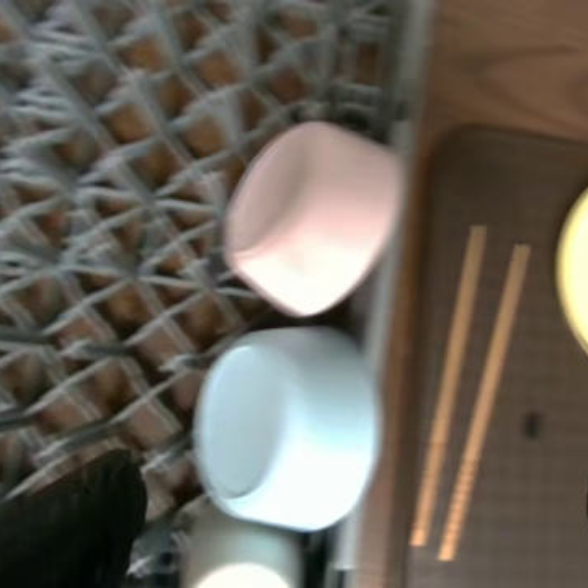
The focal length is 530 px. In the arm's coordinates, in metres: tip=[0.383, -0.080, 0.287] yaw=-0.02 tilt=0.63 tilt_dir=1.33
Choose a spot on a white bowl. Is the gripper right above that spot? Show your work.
White bowl: pixel (288, 418)
Spot straight below the gripper: (303, 416)
Error right in the picture ≈ -0.007 m
Error up in the picture ≈ -0.001 m
Picture right, in the arm's axes = (cos(yaw), sin(yaw)) = (cos(-0.02), sin(-0.02)) = (1.000, -0.020)
Picture up, in the arm's axes = (-sin(yaw), cos(yaw)) = (0.020, 1.000)
Move = error right × picture right + error up × picture up = -0.007 × (1.000, -0.020) + (-0.001) × (0.020, 1.000) = (-0.007, -0.001) m
New position = tip + move = (0.383, -0.080) + (-0.007, -0.001) = (0.376, -0.081) m
Length of the move = √((-0.007)² + (-0.001)²) = 0.007 m
Lined up (within 0.02 m)? 0.007 < 0.02, so yes
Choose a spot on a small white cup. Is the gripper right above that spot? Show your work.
Small white cup: pixel (314, 209)
Spot straight below the gripper: (303, 416)
Error right in the picture ≈ 0.003 m
Error up in the picture ≈ 0.104 m
Picture right, in the arm's axes = (cos(yaw), sin(yaw)) = (cos(-0.02), sin(-0.02)) = (1.000, -0.020)
Picture up, in the arm's axes = (-sin(yaw), cos(yaw)) = (0.020, 1.000)
Move = error right × picture right + error up × picture up = 0.003 × (1.000, -0.020) + 0.104 × (0.020, 1.000) = (0.005, 0.104) m
New position = tip + move = (0.383, -0.080) + (0.005, 0.104) = (0.388, 0.024) m
Length of the move = √(0.005² + 0.104²) = 0.104 m
Lined up (within 0.02 m)? 0.104 ≥ 0.02, so no
